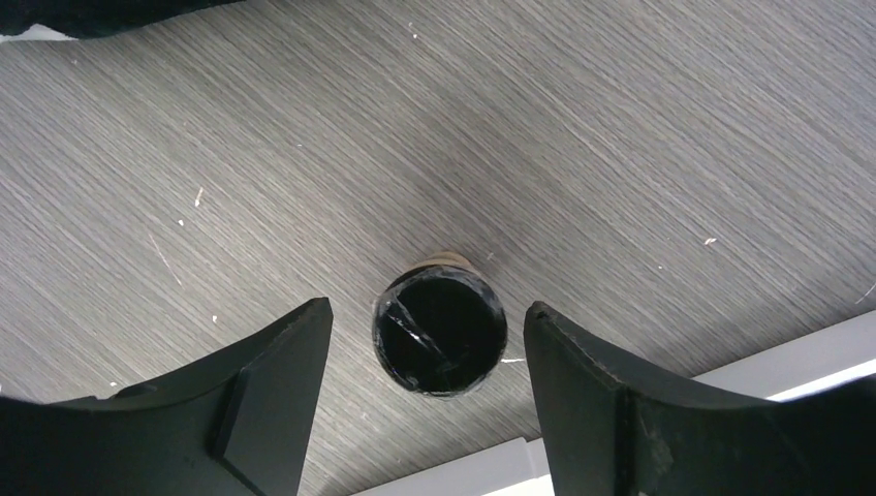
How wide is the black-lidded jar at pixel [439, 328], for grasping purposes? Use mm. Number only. 39
